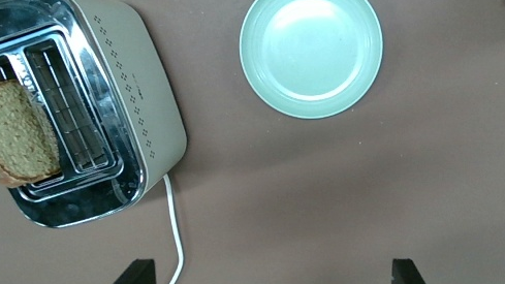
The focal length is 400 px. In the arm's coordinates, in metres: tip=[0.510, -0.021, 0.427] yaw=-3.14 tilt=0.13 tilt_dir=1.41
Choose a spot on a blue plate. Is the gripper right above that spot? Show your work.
Blue plate: at (310, 34)
Where the gripper would land: (299, 94)
Error right in the image: about 0.016 m
Error up in the image: about 0.086 m
Image right, in the arm's axes = (cos(yaw), sin(yaw)) = (cos(-3.14), sin(-3.14)) = (-1.000, -0.002)
Image up, in the arm's axes = (-sin(yaw), cos(yaw)) = (0.002, -1.000)
Move = error right * image right + error up * image up = 0.016 * (-1.000, -0.002) + 0.086 * (0.002, -1.000) = (-0.016, -0.086) m
New position = tip + move = (0.510, -0.021) + (-0.016, -0.086) = (0.494, -0.107) m
Length of the move = sqrt((-0.016)^2 + (-0.086)^2) = 0.087 m
Lined up (within 0.02 m)? 0.087 >= 0.02, so no
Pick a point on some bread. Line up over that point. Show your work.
Bread: at (11, 139)
Where the gripper would land: (299, 94)
Error right in the image: about -0.285 m
Error up in the image: about -0.008 m
Image right, in the arm's axes = (cos(yaw), sin(yaw)) = (cos(-3.14), sin(-3.14)) = (-1.000, -0.002)
Image up, in the arm's axes = (-sin(yaw), cos(yaw)) = (0.002, -1.000)
Move = error right * image right + error up * image up = -0.285 * (-1.000, -0.002) + (-0.008) * (0.002, -1.000) = (0.285, 0.009) m
New position = tip + move = (0.510, -0.021) + (0.285, 0.009) = (0.795, -0.012) m
Length of the move = sqrt(0.285^2 + 0.009^2) = 0.285 m
Lined up to begin with (within 0.02 m)? 0.285 >= 0.02, so no
